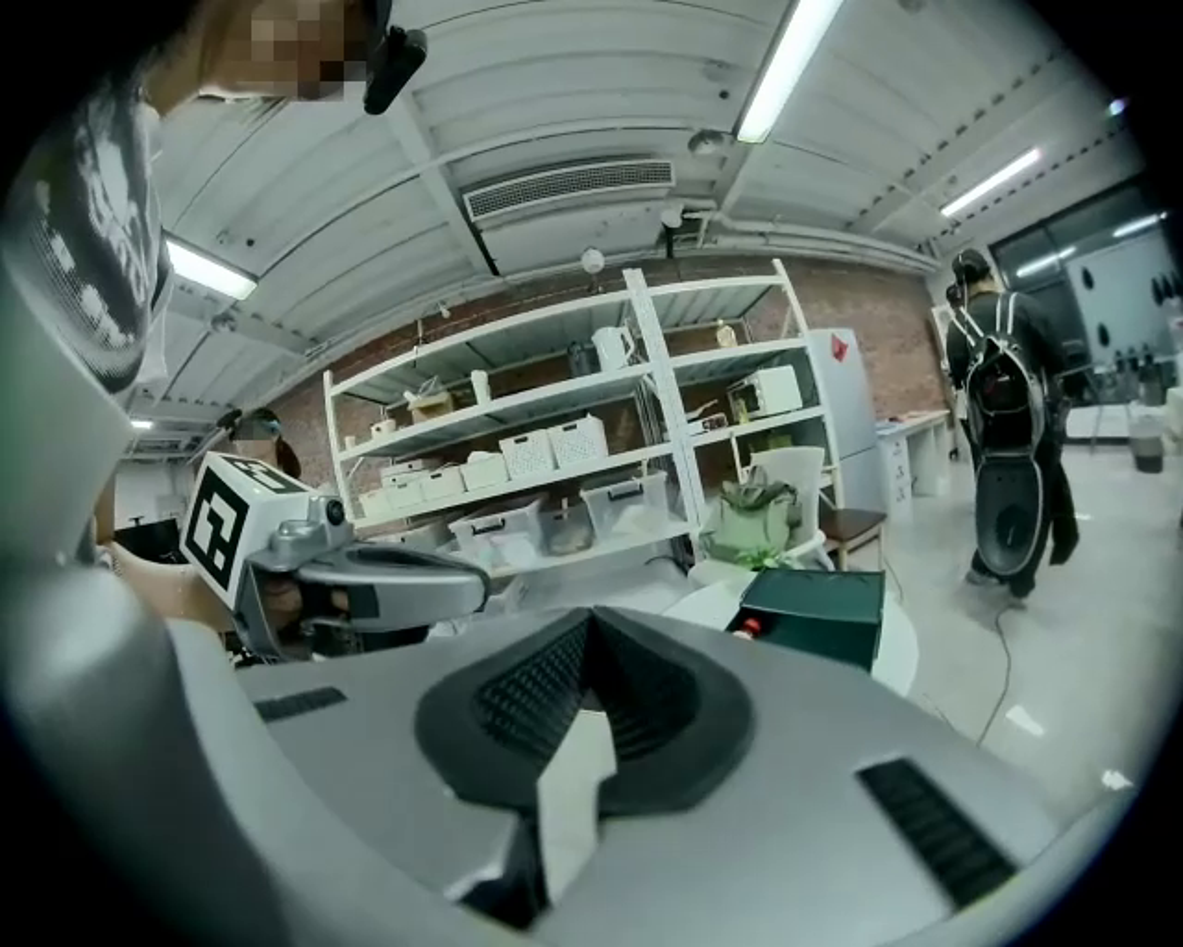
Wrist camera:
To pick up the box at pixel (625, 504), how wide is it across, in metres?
It measures about 0.374 m.
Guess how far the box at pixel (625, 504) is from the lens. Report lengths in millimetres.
The depth is 1316 mm.
